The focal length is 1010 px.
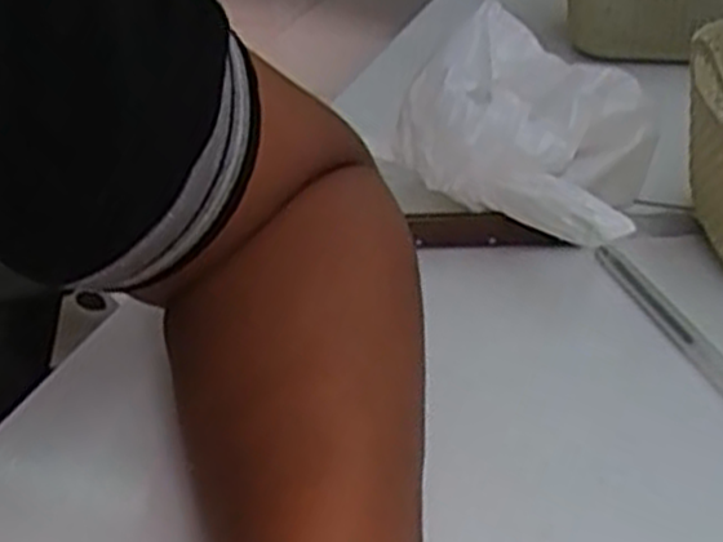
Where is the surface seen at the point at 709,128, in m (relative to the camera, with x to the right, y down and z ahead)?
(0.148, -0.061, 0.426)

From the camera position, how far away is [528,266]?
18.25 inches

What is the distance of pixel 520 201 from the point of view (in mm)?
440

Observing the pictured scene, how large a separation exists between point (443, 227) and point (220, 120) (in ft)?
0.630

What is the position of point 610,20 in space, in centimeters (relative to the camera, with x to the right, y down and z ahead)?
(15.9, -16.1, 64.1)

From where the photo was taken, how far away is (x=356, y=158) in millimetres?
385

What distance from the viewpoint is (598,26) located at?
2.127ft

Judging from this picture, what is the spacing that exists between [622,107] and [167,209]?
24.8 cm

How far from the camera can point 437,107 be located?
17.44 inches

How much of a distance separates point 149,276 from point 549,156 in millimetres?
192

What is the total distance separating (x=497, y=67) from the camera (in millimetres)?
465

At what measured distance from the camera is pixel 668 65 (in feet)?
2.082

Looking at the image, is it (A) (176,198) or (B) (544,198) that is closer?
(A) (176,198)

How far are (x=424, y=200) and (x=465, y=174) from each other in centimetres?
2.9

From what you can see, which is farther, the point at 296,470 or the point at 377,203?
the point at 377,203

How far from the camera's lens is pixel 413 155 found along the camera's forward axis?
1.482 ft

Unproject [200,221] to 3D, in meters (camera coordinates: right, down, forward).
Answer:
(-0.051, -0.016, 0.321)

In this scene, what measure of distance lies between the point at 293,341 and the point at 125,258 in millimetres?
57

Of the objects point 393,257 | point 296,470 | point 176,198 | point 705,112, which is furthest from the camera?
point 705,112

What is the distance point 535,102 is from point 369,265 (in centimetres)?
16.5

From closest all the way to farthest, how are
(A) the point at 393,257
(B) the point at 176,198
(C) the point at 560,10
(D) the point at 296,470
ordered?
(D) the point at 296,470 → (B) the point at 176,198 → (A) the point at 393,257 → (C) the point at 560,10

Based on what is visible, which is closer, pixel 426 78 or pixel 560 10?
pixel 426 78

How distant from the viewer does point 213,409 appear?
1.043 ft
